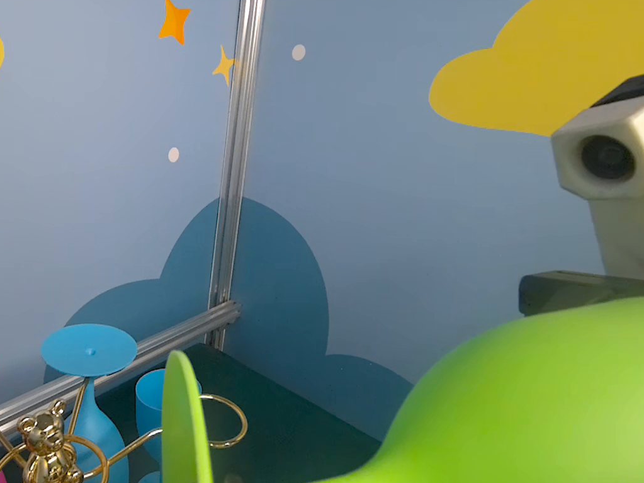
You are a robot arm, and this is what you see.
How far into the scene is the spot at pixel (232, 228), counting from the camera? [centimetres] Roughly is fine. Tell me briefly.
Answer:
The spot at pixel (232, 228) is at a depth of 89 centimetres.
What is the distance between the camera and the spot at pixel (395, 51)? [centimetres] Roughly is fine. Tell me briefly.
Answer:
From the lens, the spot at pixel (395, 51) is about 73 centimetres away.
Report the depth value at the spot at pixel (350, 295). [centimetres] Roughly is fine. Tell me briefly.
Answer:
The spot at pixel (350, 295) has a depth from the camera of 82 centimetres.
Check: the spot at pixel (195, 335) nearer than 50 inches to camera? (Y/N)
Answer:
Y
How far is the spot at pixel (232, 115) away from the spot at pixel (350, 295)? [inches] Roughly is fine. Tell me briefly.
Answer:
distance from the spot at pixel (232, 115) to the spot at pixel (350, 295) is roughly 16 inches
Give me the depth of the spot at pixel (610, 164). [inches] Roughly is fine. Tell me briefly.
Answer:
The distance from the camera to the spot at pixel (610, 164) is 8 inches.
